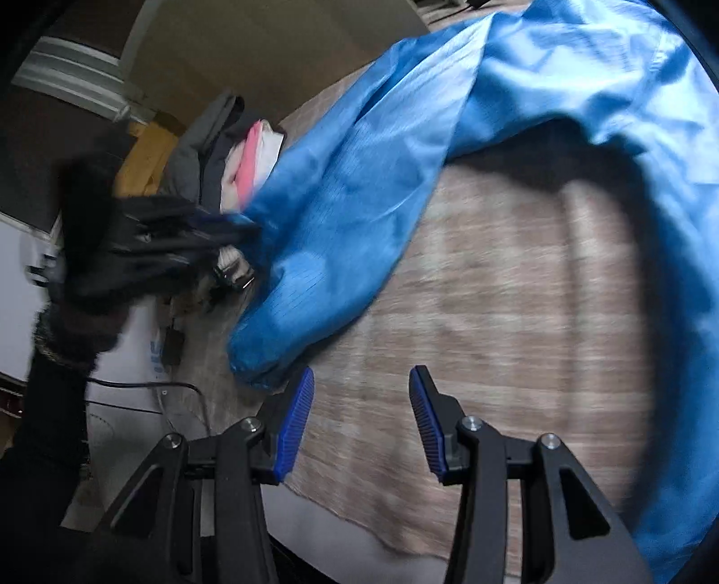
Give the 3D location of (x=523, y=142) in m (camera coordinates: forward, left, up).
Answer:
(0.143, -0.113, 0.109)

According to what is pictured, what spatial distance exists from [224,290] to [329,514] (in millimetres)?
299

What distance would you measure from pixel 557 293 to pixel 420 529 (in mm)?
161

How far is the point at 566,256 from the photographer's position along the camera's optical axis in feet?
0.388

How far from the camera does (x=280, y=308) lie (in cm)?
18.3

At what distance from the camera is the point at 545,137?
13.2 centimetres

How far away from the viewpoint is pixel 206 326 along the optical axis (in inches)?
15.42

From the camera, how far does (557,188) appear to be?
125 mm

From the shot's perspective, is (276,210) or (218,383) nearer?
(276,210)

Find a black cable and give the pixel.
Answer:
(148,385)

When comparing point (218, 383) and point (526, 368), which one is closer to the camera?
point (526, 368)

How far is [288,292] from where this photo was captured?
0.185m

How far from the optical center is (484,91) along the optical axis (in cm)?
14.3

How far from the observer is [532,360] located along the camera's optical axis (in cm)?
12.0

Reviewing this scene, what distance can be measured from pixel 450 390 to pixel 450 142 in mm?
167

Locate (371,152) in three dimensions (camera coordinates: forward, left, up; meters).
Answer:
(0.190, -0.009, 0.112)

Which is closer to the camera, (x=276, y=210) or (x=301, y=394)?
(x=301, y=394)

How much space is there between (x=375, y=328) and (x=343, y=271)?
0.145 ft

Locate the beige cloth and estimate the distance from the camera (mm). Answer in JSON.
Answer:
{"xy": [494, 314], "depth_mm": 139}
